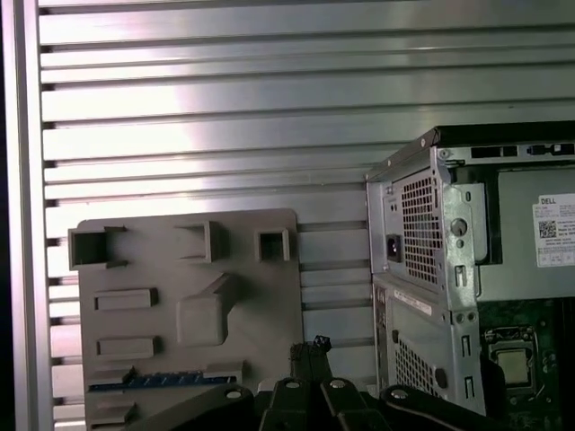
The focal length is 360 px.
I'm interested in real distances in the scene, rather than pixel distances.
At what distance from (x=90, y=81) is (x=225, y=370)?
0.319 m

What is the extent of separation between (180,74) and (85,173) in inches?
5.50

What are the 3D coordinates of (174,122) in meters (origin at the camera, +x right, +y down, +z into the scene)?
(-0.114, -0.100, 0.361)

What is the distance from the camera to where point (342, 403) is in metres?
0.099

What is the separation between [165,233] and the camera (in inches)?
13.81

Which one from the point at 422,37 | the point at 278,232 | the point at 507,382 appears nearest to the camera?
the point at 278,232

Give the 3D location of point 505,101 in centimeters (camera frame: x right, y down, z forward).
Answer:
(22.9, -12.5, 36.9)

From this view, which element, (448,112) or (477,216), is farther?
(448,112)

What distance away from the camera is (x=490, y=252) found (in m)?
0.196

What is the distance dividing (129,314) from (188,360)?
0.239ft

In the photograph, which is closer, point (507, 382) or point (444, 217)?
point (444, 217)

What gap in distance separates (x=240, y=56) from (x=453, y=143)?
9.92 inches

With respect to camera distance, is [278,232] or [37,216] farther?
[37,216]

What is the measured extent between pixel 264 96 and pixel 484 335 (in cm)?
32.1

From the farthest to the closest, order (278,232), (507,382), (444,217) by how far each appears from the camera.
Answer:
1. (507,382)
2. (278,232)
3. (444,217)

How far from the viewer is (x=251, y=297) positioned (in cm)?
35.2

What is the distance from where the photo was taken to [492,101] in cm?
36.8

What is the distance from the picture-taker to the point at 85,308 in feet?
1.141

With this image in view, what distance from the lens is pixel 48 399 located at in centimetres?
35.0

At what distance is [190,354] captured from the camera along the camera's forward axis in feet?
1.142

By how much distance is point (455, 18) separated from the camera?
0.369 meters

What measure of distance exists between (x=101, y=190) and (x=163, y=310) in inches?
5.36

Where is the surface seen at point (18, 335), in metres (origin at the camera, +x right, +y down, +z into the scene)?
(-0.267, 0.115, 0.351)
